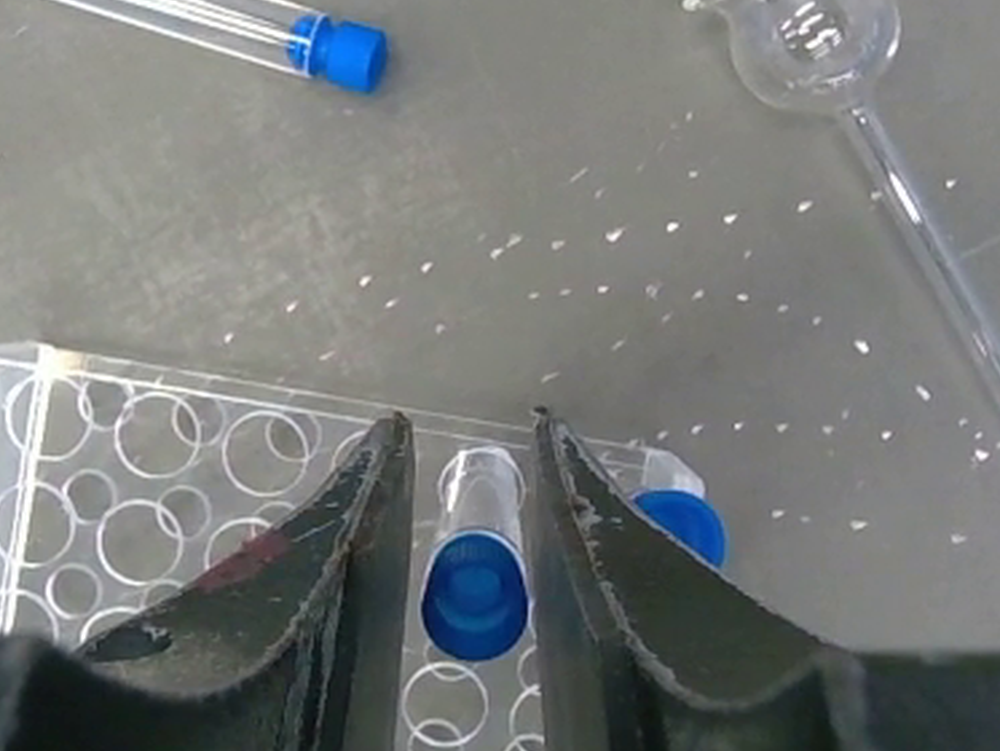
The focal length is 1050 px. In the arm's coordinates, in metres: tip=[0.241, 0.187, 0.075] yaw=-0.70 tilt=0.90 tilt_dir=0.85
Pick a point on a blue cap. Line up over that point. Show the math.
Blue cap: at (473, 591)
Going straight down, the gripper lands at: (467, 412)
Error right in the image ≈ -0.001 m
Error up in the image ≈ -0.015 m
Image right, in the arm's axes = (cos(yaw), sin(yaw)) = (cos(-0.70), sin(-0.70)) = (0.765, -0.644)
Image up, in the arm's axes = (-sin(yaw), cos(yaw)) = (0.644, 0.765)
Move = error right · image right + error up · image up = -0.001 · (0.765, -0.644) + (-0.015) · (0.644, 0.765) = (-0.010, -0.011) m
Target = tip + move = (0.241, 0.187) + (-0.010, -0.011) = (0.231, 0.176) m
Distance to move = √((-0.010)² + (-0.011)²) = 0.015 m
Already lined up (within 0.02 m)? 0.015 < 0.02, so yes
